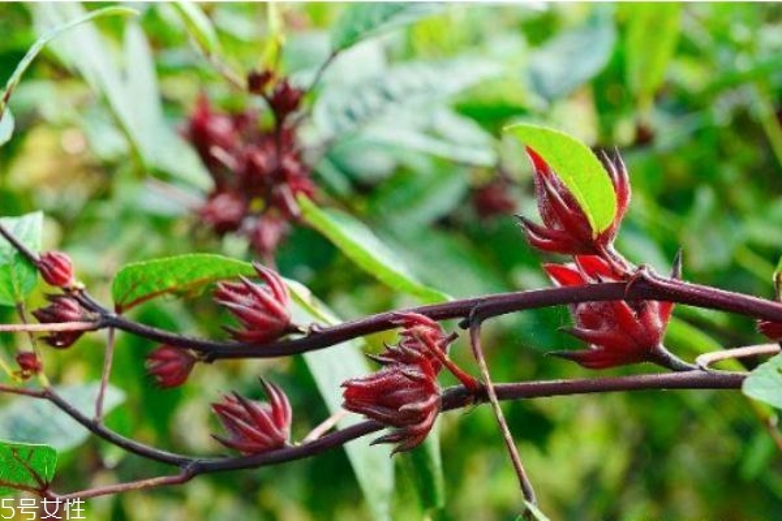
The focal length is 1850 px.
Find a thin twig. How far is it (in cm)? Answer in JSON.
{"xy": [499, 414], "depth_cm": 82.9}
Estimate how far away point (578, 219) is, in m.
0.835
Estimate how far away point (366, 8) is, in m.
1.179
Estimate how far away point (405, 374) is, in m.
0.830
